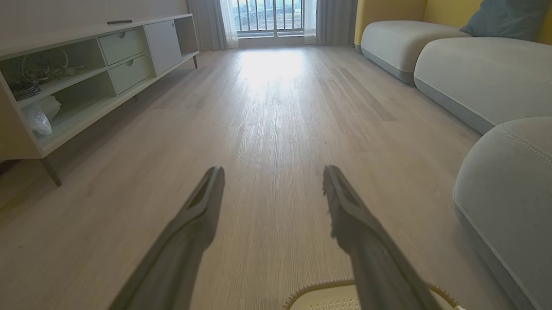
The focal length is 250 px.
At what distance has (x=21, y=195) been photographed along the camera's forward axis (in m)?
0.931

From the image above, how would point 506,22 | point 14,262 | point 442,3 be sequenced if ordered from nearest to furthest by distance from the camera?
point 14,262, point 506,22, point 442,3

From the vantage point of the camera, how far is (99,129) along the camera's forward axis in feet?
4.523

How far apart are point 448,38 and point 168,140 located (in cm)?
164.0

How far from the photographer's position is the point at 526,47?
3.411 feet

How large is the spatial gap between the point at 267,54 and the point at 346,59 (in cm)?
91.3

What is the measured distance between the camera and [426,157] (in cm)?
100.5

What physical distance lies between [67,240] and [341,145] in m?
1.017

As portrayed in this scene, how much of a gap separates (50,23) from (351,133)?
1584 mm

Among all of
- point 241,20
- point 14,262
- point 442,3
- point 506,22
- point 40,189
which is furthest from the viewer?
point 241,20

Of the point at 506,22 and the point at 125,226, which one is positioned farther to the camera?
the point at 506,22

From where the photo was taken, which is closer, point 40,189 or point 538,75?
point 538,75

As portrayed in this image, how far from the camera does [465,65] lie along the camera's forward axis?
1.123 m

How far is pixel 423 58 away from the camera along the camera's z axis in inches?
57.58

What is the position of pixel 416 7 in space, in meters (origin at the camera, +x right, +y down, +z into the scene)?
(1.361, -1.423, 2.314)

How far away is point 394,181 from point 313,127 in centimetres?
50.0

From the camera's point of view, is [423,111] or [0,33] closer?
[0,33]

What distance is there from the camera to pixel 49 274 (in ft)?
2.159

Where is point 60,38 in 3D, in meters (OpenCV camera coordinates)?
(-0.837, -0.453, 0.945)

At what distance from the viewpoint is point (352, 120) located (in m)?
1.313

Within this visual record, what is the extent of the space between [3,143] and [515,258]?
1.425m

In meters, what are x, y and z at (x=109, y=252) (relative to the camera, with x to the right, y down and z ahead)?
(-0.460, 0.271, 0.710)

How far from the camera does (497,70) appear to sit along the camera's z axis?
950 mm
